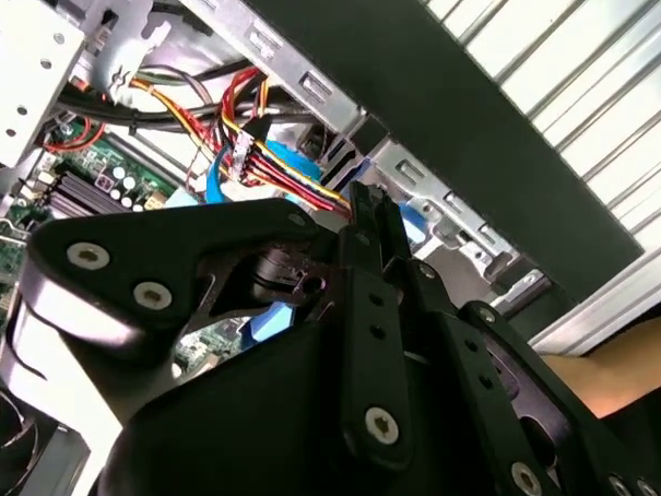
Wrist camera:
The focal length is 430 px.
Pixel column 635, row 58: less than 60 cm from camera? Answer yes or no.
yes
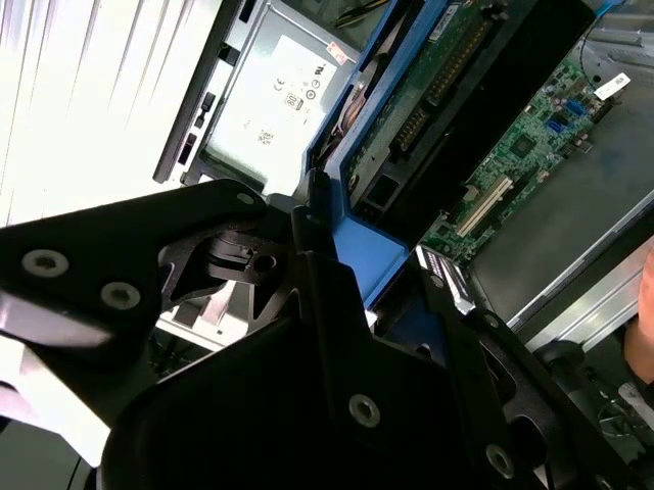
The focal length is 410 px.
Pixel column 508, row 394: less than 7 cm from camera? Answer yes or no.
no
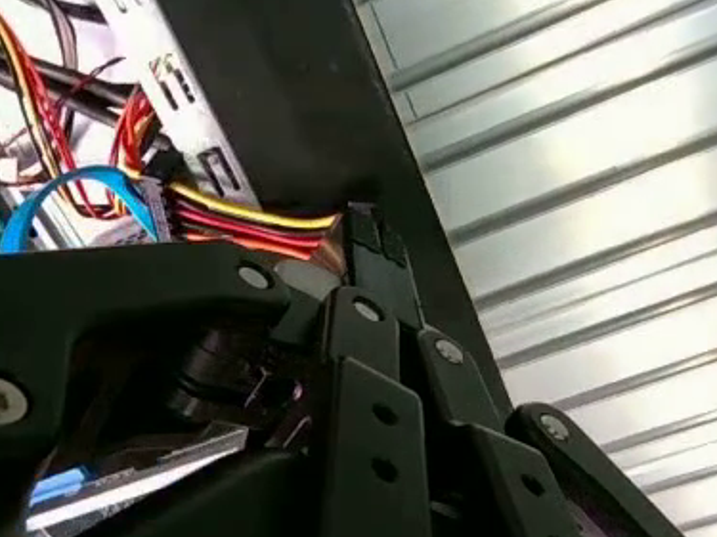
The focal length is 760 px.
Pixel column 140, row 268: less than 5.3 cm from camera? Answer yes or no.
no
